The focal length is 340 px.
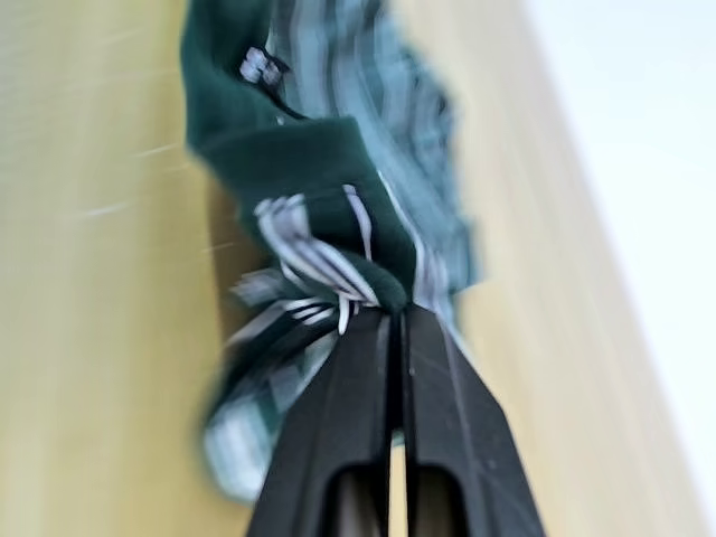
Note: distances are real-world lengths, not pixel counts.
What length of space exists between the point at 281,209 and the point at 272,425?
0.071 metres

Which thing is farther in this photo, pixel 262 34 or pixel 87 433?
pixel 262 34

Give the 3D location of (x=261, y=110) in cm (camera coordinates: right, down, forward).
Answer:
(-4.0, -6.9, 13.2)

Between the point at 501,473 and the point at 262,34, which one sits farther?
the point at 262,34

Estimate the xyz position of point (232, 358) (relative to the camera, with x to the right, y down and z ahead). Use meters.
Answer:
(-0.049, 0.026, 0.124)

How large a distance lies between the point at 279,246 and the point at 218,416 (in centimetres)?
6.3

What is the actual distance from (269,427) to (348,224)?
0.072 m

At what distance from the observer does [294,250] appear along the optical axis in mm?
104

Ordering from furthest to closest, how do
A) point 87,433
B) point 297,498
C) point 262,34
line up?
point 262,34 → point 87,433 → point 297,498

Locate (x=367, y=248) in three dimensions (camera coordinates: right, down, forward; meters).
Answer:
(0.001, -0.012, 0.106)

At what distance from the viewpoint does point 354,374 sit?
6.5 centimetres

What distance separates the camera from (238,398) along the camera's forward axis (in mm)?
116

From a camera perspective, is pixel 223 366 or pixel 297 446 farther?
pixel 223 366

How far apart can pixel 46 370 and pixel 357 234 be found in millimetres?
106

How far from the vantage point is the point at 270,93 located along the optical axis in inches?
6.15

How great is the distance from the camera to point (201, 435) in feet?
0.406

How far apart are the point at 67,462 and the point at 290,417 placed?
0.093 m

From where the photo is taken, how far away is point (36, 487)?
0.096 m

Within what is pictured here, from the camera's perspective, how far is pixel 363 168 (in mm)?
115

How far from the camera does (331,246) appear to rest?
10.3cm

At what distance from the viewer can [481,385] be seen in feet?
0.212

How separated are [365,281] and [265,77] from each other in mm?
128

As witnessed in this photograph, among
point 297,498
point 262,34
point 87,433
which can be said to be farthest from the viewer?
point 262,34
